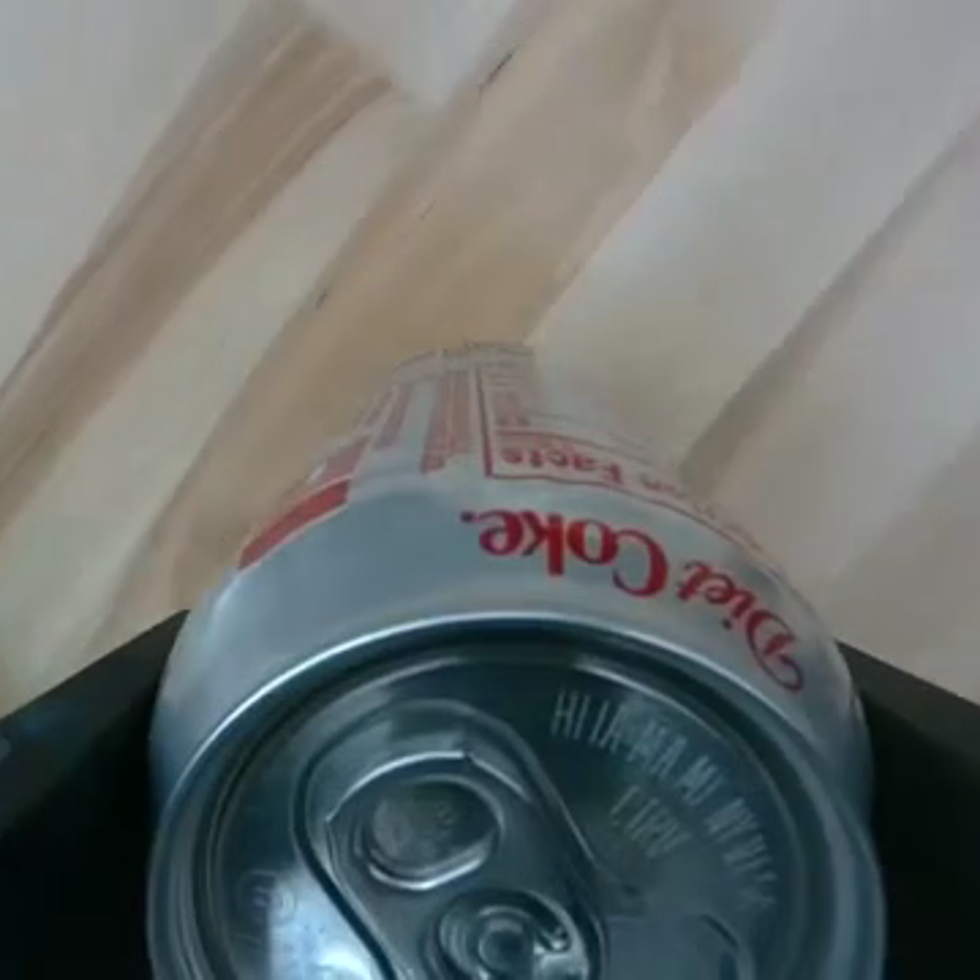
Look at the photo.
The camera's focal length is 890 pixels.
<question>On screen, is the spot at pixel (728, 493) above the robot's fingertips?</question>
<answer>yes</answer>
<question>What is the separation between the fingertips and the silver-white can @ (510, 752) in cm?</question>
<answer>around 4 centimetres</answer>
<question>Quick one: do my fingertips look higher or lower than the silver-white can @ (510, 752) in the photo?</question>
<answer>higher</answer>
